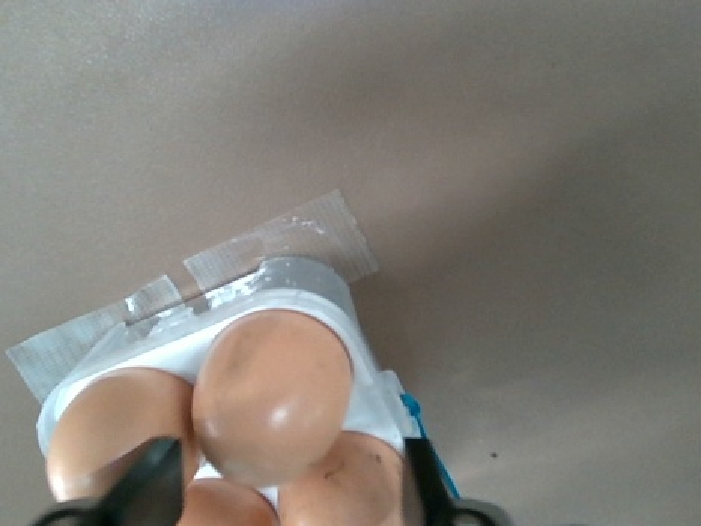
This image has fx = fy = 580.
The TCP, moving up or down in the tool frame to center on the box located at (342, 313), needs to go 1.6 inches up.
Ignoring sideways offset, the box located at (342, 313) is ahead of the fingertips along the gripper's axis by 1 centimetre.
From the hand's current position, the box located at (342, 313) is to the right.
